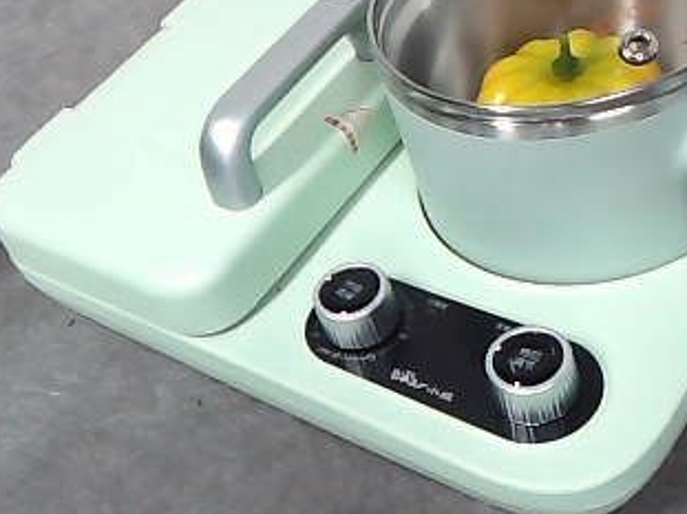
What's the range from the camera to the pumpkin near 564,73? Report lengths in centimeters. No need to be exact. 40 cm
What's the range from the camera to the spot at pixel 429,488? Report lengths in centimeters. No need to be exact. 42 cm
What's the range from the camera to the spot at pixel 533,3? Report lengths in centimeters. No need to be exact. 40 cm
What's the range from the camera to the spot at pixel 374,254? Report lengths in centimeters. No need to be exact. 45 cm
